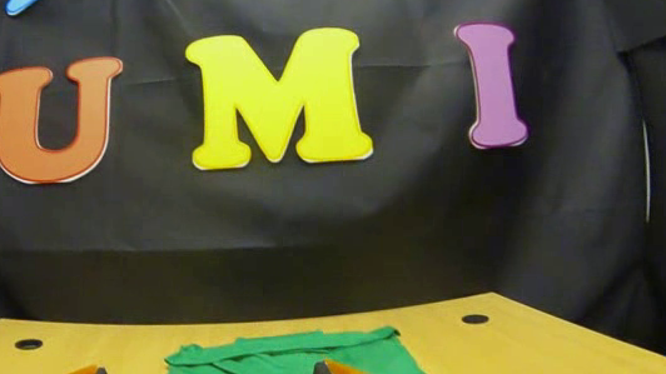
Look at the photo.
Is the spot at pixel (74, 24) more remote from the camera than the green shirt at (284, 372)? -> yes
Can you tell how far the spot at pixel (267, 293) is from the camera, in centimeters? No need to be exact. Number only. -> 74
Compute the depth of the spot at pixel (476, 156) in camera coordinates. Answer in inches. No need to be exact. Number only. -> 34
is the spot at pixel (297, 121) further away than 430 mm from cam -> yes
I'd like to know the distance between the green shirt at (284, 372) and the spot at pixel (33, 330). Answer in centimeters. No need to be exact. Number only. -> 47
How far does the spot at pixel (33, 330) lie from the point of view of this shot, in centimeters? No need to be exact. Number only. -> 53
